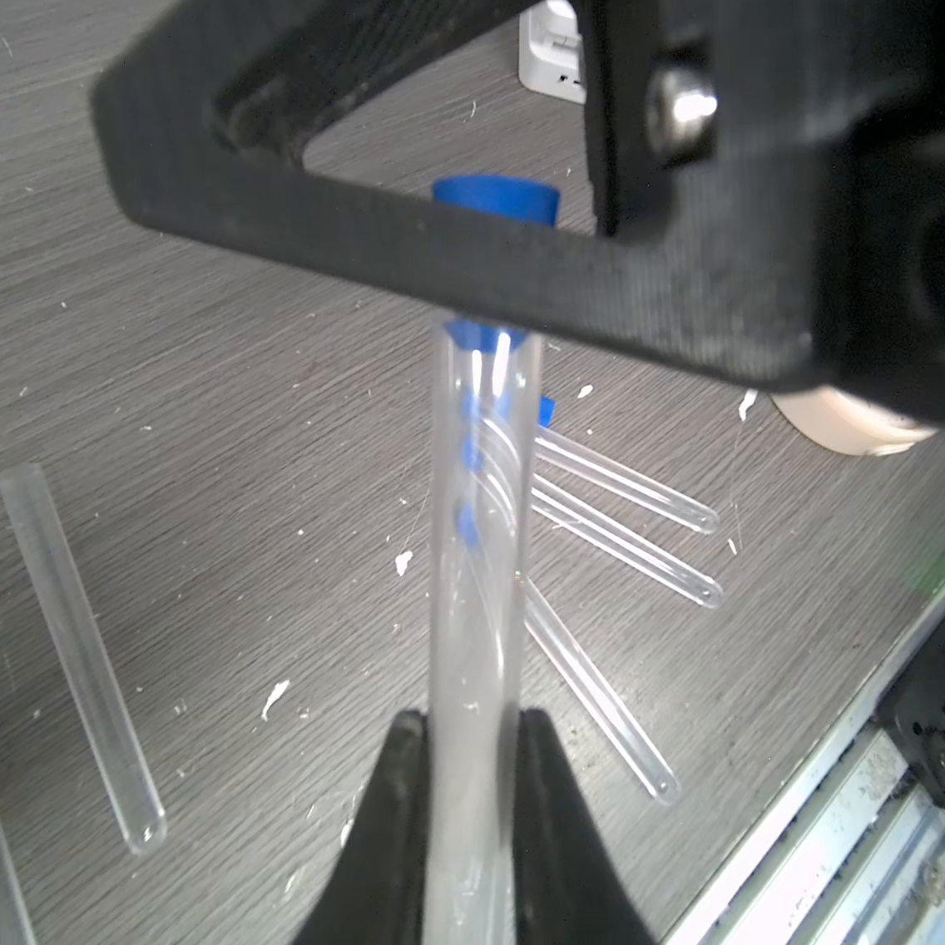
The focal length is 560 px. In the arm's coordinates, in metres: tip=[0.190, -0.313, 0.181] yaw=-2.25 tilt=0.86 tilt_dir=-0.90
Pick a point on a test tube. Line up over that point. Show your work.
Test tube: pixel (27, 497)
Going straight down, the gripper lands at: (455, 747)
Error right in the picture ≈ -0.144 m
Error up in the picture ≈ 0.074 m
Picture right, in the arm's axes = (cos(yaw), sin(yaw)) = (cos(-2.25), sin(-2.25)) = (-0.628, -0.778)
Picture up, in the arm's axes = (-sin(yaw), cos(yaw)) = (0.778, -0.628)
Move = error right × picture right + error up × picture up = -0.144 × (-0.628, -0.778) + 0.074 × (0.778, -0.628) = (0.148, 0.066) m
New position = tip + move = (0.190, -0.313) + (0.148, 0.066) = (0.338, -0.247) m
Length of the move = √(0.148² + 0.066²) = 0.162 m
Lined up before the move (within 0.02 m)? 0.162 ≥ 0.02, so no
